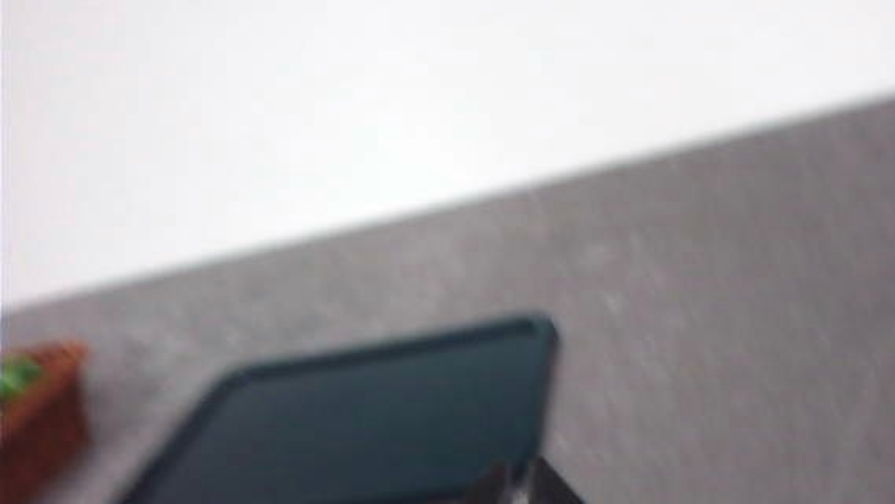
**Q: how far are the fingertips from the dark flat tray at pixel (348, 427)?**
33.3 cm

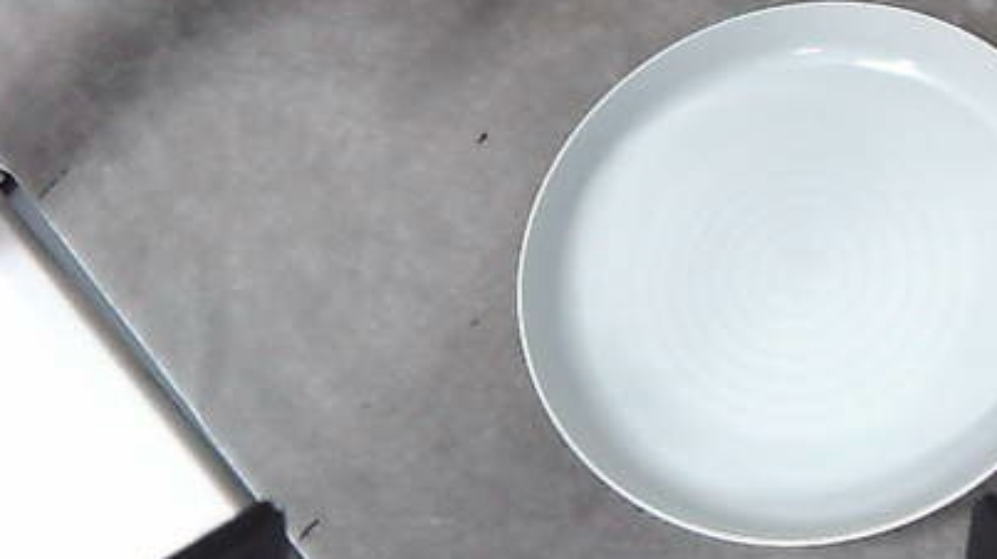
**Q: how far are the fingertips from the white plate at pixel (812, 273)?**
25.0 cm

